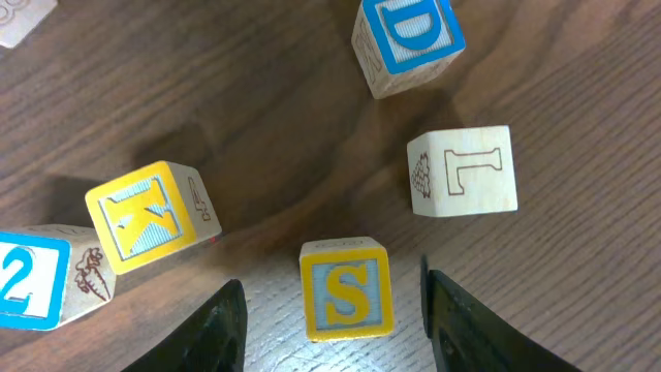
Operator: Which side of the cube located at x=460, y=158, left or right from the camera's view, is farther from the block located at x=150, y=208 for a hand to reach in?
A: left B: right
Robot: B
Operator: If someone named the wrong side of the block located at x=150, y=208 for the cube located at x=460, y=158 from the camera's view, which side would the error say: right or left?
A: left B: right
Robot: A
